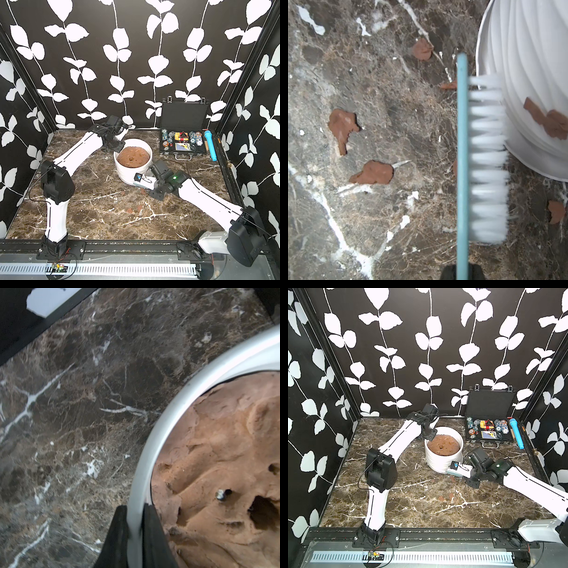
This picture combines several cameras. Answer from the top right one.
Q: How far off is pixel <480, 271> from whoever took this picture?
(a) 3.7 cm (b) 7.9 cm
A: b
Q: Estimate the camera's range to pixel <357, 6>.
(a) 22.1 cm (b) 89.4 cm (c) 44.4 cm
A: a
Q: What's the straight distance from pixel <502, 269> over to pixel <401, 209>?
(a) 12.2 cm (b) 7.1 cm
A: a
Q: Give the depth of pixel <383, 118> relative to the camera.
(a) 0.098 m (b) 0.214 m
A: b
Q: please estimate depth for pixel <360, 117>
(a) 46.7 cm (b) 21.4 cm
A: b
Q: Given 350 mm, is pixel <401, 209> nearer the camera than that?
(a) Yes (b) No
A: a
